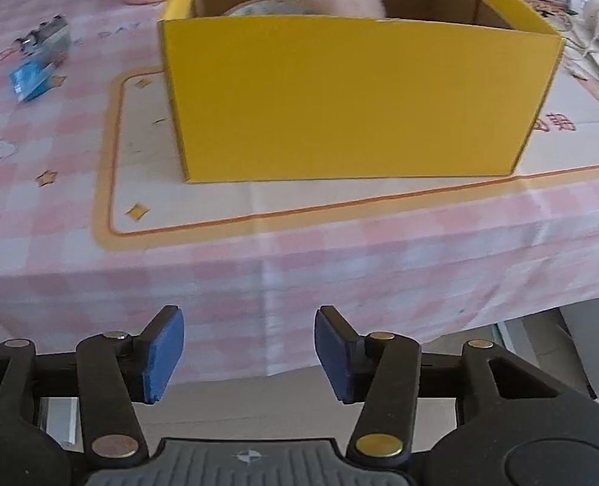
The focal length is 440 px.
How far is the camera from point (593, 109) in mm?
394

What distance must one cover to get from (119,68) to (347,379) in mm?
391

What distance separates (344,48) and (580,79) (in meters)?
0.387

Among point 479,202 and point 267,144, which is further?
point 479,202

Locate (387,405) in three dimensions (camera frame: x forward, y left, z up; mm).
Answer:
(71, -15, -27)

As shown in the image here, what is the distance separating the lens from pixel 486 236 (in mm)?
292

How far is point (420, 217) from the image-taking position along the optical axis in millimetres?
286

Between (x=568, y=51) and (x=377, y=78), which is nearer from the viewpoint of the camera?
(x=377, y=78)

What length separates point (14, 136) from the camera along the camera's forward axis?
317 mm

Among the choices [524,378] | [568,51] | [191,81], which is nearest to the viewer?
[524,378]

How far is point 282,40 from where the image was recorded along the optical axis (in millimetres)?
214

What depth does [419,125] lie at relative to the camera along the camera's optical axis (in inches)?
10.51

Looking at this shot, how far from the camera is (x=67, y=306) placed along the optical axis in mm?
263

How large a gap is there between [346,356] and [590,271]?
0.397m

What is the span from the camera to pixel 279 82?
234mm

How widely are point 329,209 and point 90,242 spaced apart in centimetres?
15.1

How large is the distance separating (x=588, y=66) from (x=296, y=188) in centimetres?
44.9

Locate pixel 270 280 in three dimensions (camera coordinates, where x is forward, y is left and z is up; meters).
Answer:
(0.276, 0.018, -0.023)

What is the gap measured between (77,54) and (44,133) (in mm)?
136

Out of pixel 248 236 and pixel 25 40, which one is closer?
pixel 248 236

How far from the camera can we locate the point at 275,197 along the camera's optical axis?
288mm

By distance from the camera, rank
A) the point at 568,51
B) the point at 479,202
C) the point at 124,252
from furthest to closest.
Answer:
the point at 568,51 > the point at 479,202 > the point at 124,252

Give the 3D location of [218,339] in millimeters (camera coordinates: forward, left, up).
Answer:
(316, 58, -70)
